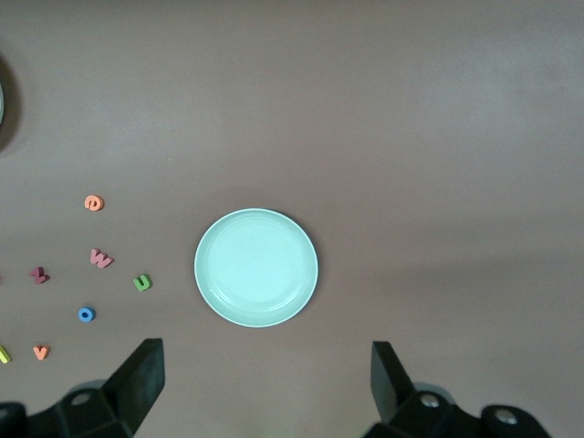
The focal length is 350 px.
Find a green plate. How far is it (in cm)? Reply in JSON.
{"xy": [256, 267], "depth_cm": 58.9}
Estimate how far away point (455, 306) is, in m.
0.596
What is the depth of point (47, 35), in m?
0.538
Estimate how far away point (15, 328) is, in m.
0.624
